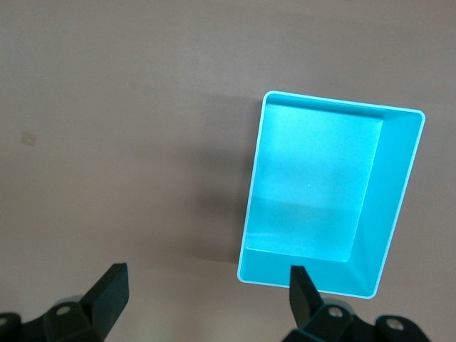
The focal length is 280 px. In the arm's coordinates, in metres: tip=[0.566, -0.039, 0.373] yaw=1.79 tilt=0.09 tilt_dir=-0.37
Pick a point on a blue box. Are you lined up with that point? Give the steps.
Blue box: at (333, 163)
Going straight down, the gripper lands at: (231, 166)
Offset right in the picture ≈ 0.194 m
Offset up in the picture ≈ 0.005 m
Picture right, in the arm's axes = (cos(yaw), sin(yaw)) = (cos(1.79), sin(1.79)) = (-0.217, 0.976)
Picture up, in the arm's axes = (-sin(yaw), cos(yaw)) = (-0.976, -0.217)
Move = offset right · picture right + offset up · picture up = 0.194 · (-0.217, 0.976) + 0.005 · (-0.976, -0.217) = (-0.047, 0.188) m
Goal = tip + move = (0.566, -0.039) + (-0.047, 0.188) = (0.519, 0.149) m
Length of the move = √((-0.047)² + 0.188²) = 0.194 m
Lined up (within 0.02 m)? 0.194 ≥ 0.02, so no
